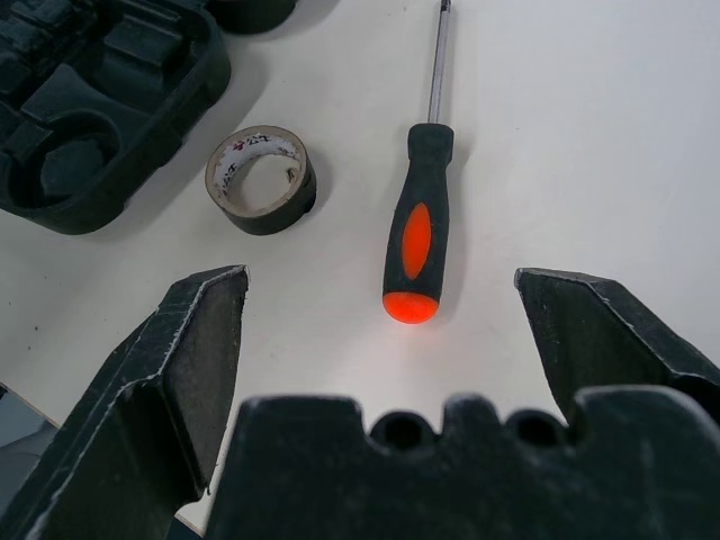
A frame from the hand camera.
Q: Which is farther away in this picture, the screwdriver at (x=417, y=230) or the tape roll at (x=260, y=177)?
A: the tape roll
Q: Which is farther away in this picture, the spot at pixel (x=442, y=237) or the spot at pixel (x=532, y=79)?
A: the spot at pixel (x=532, y=79)
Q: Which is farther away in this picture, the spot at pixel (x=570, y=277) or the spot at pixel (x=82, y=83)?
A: the spot at pixel (x=82, y=83)
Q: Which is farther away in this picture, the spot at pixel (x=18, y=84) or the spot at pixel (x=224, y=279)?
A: the spot at pixel (x=18, y=84)
